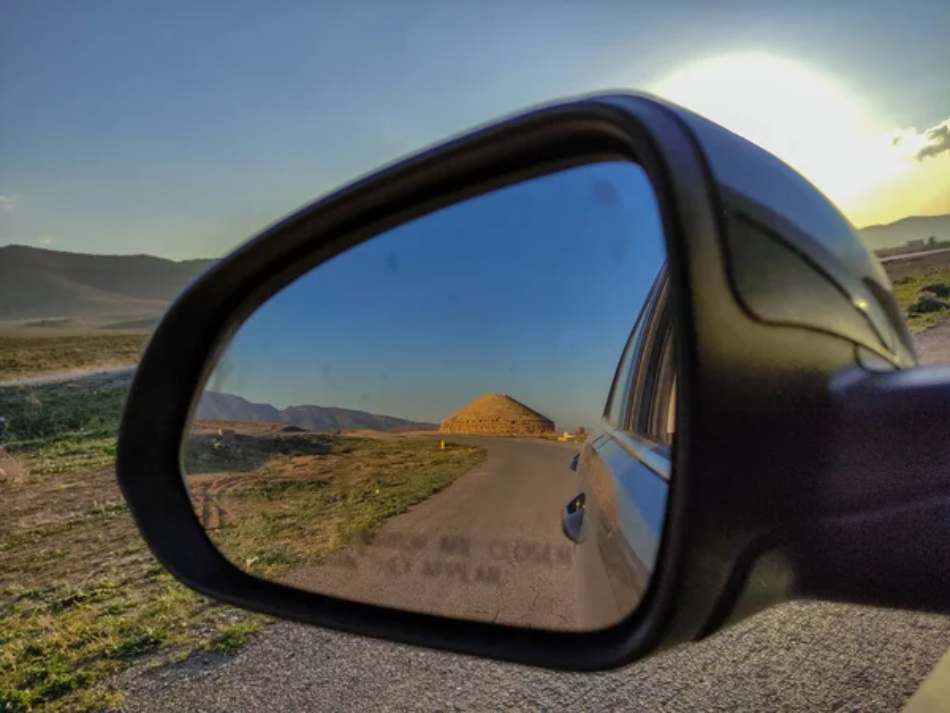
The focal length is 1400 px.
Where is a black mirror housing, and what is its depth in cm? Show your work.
Pixel: (732, 381)
Edge pixels: (136, 381), (947, 412)
Span in the image = sqrt((947 - 136)^2 + (412 - 381)^2) = 812 px
True span ≈ 25.0 cm
Distance = focal length * true span / span in the image = 1400 * 25.0 / 812 = 43.1 cm
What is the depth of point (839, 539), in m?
0.412
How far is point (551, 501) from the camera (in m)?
0.545
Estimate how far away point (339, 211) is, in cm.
57.2
